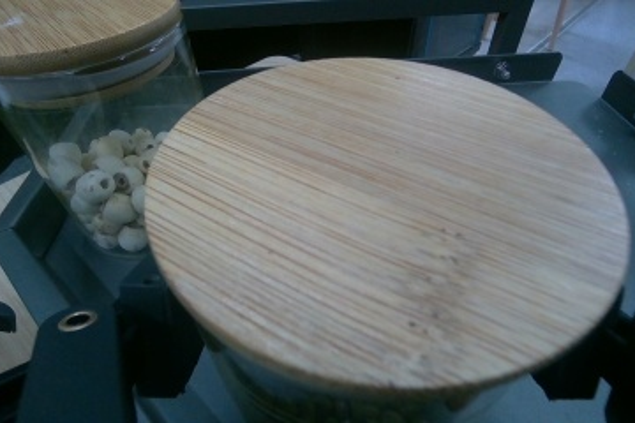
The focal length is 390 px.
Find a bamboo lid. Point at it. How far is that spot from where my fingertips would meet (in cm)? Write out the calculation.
Where the fingertips would meet: at (347, 234), depth ≈ 11.2 cm
Bamboo lid: at (385, 219), depth ≈ 6.7 cm
Forward = object depth - fingertip depth = 6.7 - 11.2 = -4.5 cm
Right of the fingertips ≈ 0.3 cm
Down from the fingertips ≈ -0.5 cm
Total distance = √(forward² + right² + down²) = √((-4.5)² + 0.3² + (-0.5)²) = 4.5 cm
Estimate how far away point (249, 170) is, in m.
0.07
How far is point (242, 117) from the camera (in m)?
0.09
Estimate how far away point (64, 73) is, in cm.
9.8
